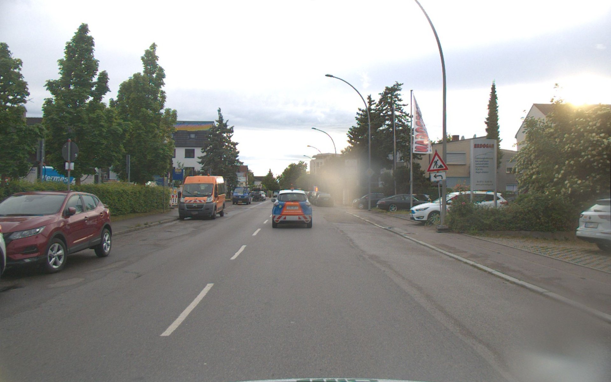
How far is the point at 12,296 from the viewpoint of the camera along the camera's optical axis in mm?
7968

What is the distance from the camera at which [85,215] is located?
460 inches

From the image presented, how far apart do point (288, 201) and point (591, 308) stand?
14.9m

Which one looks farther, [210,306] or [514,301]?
[514,301]

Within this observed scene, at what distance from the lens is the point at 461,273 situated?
32.2 feet

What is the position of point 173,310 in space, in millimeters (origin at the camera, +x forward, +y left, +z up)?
(6722, 1791, -1522)

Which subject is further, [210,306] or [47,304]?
[47,304]

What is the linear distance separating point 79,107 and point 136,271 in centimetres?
1571

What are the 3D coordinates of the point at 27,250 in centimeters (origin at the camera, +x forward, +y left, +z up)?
(952, 524, -110)

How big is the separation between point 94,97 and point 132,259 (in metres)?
14.2

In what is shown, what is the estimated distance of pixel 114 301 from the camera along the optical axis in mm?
7364

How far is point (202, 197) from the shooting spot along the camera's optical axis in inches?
1154

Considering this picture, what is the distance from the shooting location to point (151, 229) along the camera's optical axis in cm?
2165

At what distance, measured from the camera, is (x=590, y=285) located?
851 centimetres

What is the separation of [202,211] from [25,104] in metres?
12.9

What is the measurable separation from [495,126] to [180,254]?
146 feet

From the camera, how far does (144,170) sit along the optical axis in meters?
33.2

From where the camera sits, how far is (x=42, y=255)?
381 inches

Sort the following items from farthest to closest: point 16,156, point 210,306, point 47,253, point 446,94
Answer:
1. point 446,94
2. point 16,156
3. point 47,253
4. point 210,306

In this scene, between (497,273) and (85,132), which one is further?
(85,132)

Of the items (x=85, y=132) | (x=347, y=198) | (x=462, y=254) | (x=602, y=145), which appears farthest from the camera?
(x=347, y=198)

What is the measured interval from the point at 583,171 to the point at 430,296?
14.8m

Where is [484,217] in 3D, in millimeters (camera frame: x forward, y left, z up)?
(18728, -6349, -1034)
